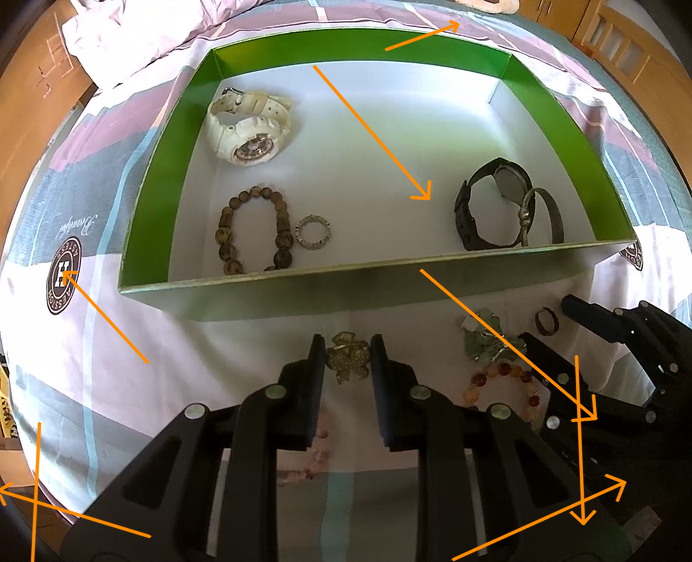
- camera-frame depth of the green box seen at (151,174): 3.8 in
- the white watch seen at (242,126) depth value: 5.4 in
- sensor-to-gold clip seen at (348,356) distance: 4.8 in
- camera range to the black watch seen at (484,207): 6.7 in
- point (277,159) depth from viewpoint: 7.1 in
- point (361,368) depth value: 4.8 in
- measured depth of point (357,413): 5.1 in
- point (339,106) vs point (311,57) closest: point (311,57)
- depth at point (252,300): 4.0 in
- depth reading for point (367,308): 5.6 in
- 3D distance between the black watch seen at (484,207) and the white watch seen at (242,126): 6.8 in
